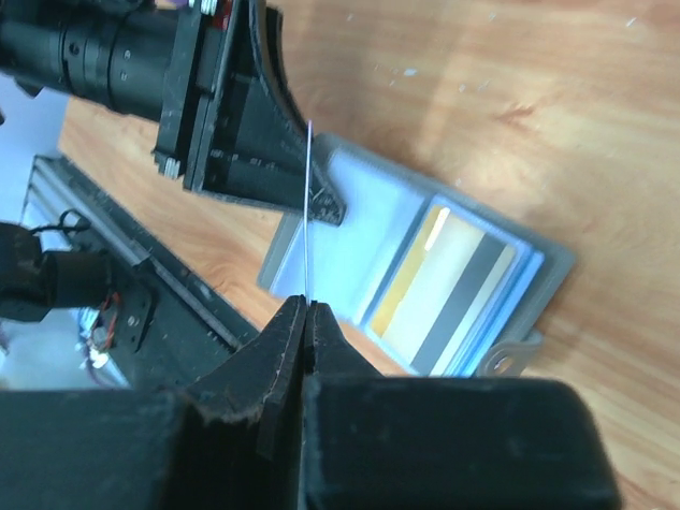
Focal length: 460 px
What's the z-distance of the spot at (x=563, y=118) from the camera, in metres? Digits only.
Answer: 0.231
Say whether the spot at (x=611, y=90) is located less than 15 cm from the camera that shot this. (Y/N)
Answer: N
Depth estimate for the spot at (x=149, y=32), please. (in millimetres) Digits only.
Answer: 221
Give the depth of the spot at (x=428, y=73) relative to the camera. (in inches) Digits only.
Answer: 11.0
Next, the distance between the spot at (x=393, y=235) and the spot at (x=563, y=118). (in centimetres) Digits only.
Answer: 10.4
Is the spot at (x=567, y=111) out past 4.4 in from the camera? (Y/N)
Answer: Y
